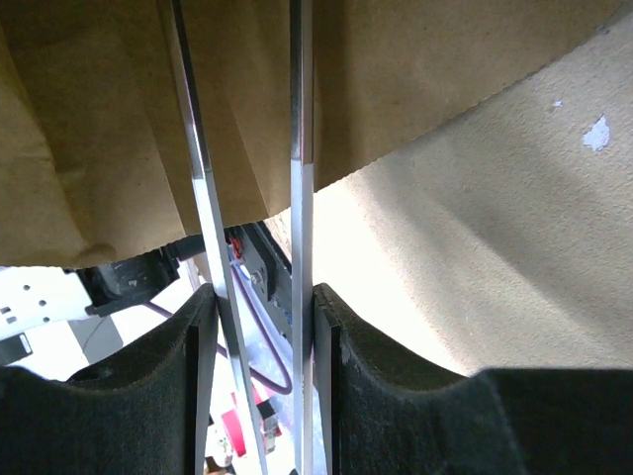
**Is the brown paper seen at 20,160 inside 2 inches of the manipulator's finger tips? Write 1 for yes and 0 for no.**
0

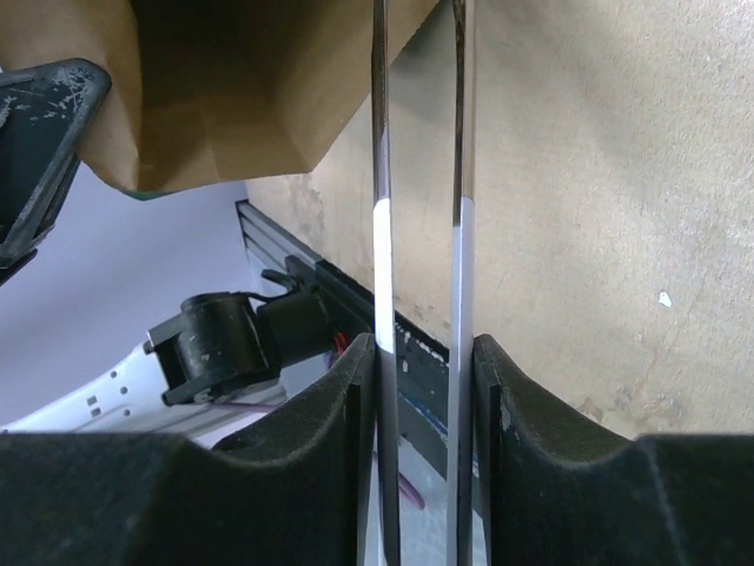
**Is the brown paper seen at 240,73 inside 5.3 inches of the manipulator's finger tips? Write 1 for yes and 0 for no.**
0

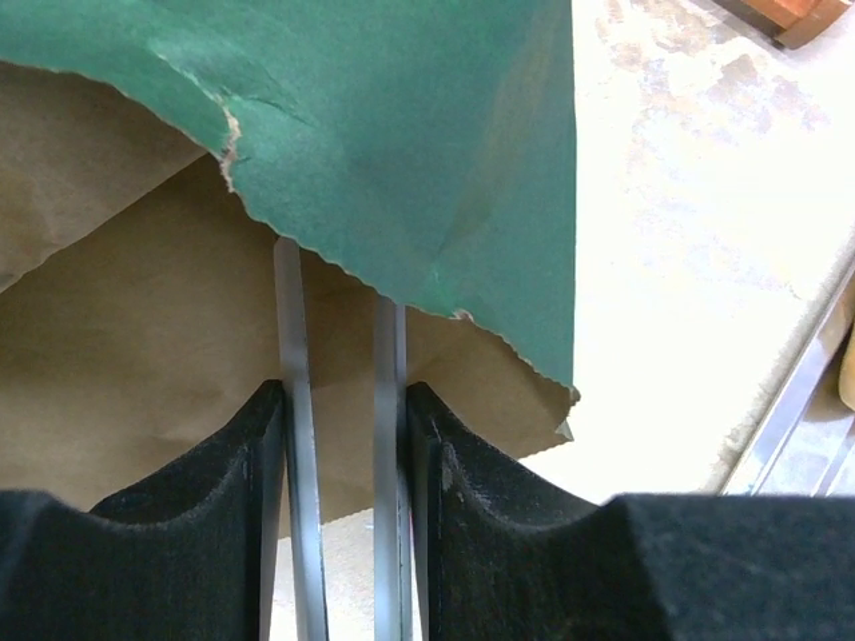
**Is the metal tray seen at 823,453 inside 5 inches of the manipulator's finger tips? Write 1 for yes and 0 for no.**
0

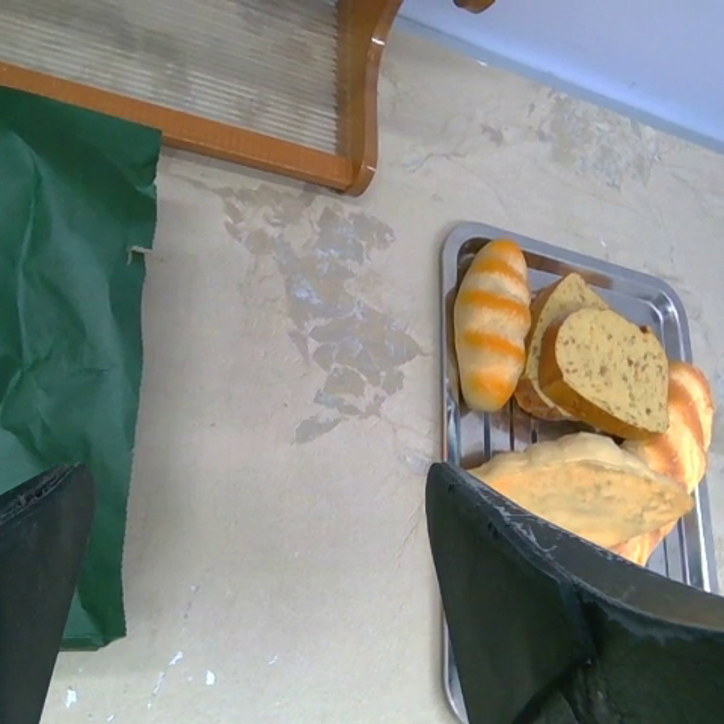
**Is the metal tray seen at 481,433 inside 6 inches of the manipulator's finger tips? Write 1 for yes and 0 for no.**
0

